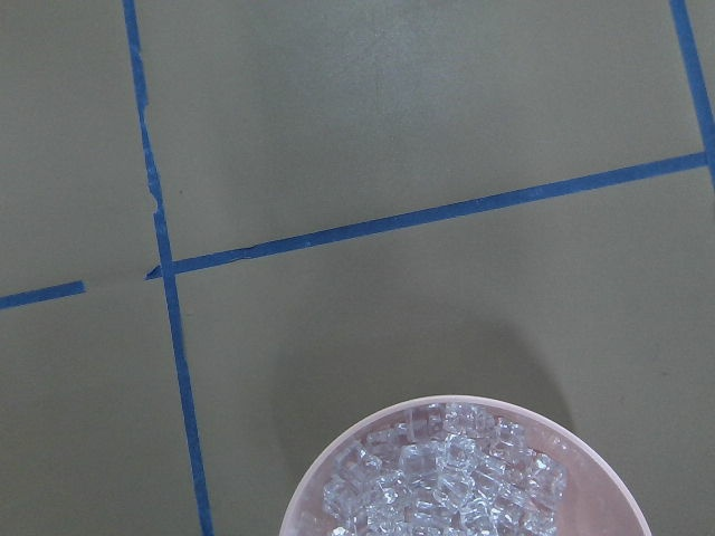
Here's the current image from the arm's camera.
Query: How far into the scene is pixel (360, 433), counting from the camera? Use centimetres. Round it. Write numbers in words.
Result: Thirty centimetres.
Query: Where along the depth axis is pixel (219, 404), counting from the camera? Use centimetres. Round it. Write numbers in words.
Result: Thirty-nine centimetres.
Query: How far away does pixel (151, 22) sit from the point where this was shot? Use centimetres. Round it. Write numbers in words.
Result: Forty-two centimetres.
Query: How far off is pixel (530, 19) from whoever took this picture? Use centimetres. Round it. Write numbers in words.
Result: Thirty-eight centimetres.
